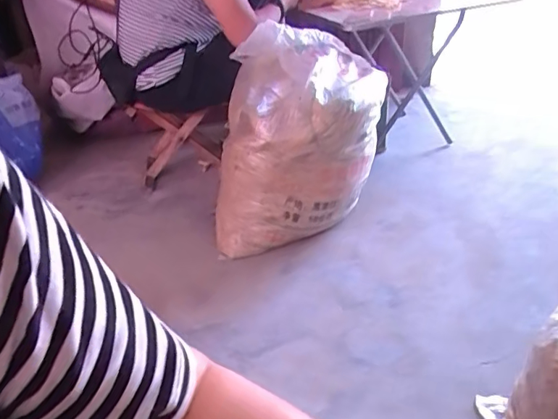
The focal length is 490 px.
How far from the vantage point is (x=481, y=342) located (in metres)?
1.020

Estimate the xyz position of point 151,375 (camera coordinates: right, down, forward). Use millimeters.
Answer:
(-68, 89, 265)

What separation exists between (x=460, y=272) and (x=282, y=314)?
433 mm

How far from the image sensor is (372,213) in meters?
1.459

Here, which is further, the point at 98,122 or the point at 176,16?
the point at 98,122

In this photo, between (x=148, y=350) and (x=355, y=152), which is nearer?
(x=148, y=350)

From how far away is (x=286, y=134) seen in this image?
1.113m

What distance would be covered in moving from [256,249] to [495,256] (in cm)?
58.2

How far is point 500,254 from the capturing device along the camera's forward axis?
1218mm

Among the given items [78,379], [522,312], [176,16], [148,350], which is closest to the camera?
[78,379]

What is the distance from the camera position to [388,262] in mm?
1161

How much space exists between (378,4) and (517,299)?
0.773m

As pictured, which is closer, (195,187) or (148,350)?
(148,350)

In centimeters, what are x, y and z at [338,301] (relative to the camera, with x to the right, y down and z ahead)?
(13.2, 20.3, 109.7)

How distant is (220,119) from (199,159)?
0.261 m

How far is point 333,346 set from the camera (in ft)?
3.318

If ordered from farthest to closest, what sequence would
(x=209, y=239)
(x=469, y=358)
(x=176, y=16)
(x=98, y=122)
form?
(x=98, y=122)
(x=209, y=239)
(x=176, y=16)
(x=469, y=358)

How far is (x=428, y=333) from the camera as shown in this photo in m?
1.029

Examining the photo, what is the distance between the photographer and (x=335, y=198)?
3.996ft

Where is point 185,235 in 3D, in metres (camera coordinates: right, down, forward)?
(-0.285, 0.080, 1.503)

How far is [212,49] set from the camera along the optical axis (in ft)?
4.158

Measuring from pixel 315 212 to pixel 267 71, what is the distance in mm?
358

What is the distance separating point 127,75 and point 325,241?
696mm
